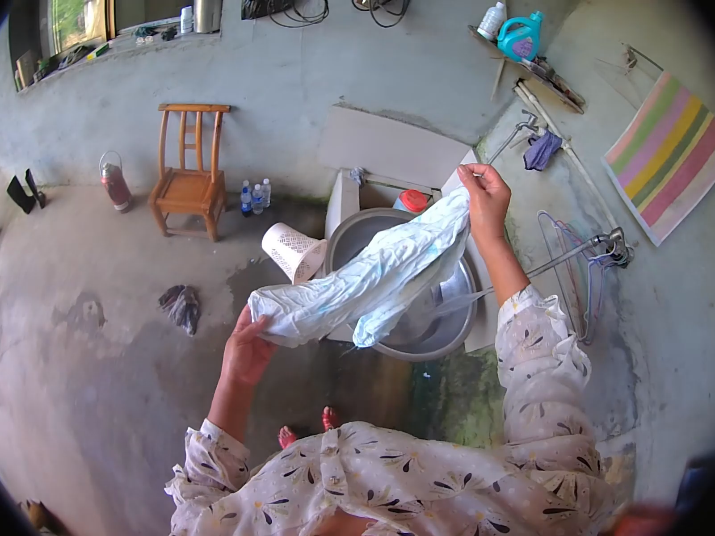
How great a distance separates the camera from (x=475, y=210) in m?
0.369

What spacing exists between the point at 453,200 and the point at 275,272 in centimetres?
125.2

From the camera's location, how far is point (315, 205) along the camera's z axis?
70.05 inches

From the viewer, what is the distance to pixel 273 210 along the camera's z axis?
5.458 feet

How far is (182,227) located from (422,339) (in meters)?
1.430

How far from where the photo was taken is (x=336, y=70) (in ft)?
3.377

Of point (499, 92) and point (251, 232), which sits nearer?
point (499, 92)

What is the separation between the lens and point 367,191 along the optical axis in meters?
1.530

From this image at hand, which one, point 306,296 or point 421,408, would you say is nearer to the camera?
point 306,296

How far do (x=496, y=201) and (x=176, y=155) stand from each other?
153.9 centimetres

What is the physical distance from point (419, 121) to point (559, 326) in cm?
129.2

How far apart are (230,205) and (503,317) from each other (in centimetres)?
182.3

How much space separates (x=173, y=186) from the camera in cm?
118.5

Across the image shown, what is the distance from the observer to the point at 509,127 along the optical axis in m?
1.105

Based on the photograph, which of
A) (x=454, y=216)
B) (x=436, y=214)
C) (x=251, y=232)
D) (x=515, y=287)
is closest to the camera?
(x=515, y=287)

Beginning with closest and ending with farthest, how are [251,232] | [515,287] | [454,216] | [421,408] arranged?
[515,287] < [454,216] < [421,408] < [251,232]

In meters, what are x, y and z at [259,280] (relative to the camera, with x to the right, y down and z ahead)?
(-0.531, 0.072, 1.433)

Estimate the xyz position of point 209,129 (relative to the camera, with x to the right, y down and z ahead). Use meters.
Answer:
(-0.779, -0.712, 1.154)

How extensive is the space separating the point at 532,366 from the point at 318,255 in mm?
1328

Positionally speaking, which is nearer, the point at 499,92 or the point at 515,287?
the point at 515,287

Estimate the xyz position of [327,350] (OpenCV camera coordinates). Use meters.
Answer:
(-0.159, 0.437, 1.408)

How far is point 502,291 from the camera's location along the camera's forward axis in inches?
14.52

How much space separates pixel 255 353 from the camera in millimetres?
408
